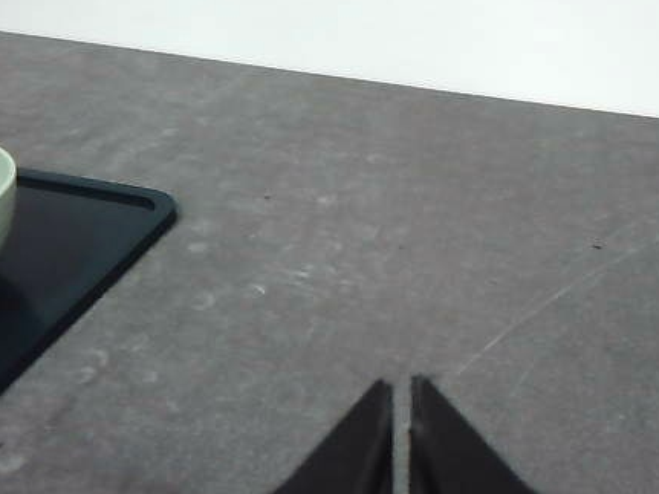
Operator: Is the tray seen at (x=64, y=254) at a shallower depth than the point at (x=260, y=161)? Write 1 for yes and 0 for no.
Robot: 1
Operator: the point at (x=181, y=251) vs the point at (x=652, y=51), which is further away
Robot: Seen from the camera, of the point at (x=181, y=251) and the point at (x=652, y=51) the further one is the point at (x=652, y=51).
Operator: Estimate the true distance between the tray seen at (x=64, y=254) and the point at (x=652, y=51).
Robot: The actual distance between the tray seen at (x=64, y=254) and the point at (x=652, y=51) is close to 0.549 m.
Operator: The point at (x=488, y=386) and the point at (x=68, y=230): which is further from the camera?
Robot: Seen from the camera, of the point at (x=488, y=386) and the point at (x=68, y=230) the further one is the point at (x=68, y=230).
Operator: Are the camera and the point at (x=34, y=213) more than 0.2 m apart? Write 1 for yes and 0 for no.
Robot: 1
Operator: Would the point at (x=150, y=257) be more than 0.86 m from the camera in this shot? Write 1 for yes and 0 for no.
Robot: 0
